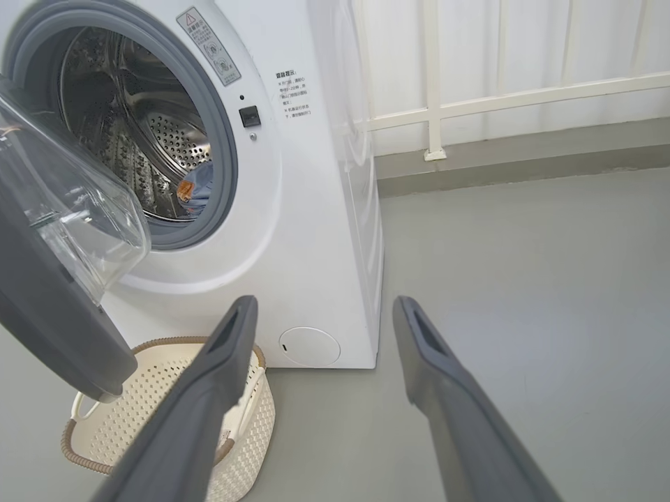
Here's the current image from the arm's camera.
* **distance camera to the basket at (134, 409):** 55.2 cm.
* **farther from camera (the machine at (315, 209) vs the white railing at (530, 97)):** The white railing.
* **range to the spot at pixel (71, 400):** 66.3 cm.
* **Euclidean the white railing at (530, 97)–the machine at (315, 209):** 89.0 cm.
* **the basket at (134, 409) to the spot at pixel (100, 141) dist:** 48.7 cm.
* **farther object (the spot at pixel (472, 267) | the spot at pixel (255, 169)):** The spot at pixel (472, 267).
* **the spot at pixel (100, 141) distance from lens:** 60.5 cm.
* **camera-to-spot at pixel (338, 88) distance:** 38.9 cm.
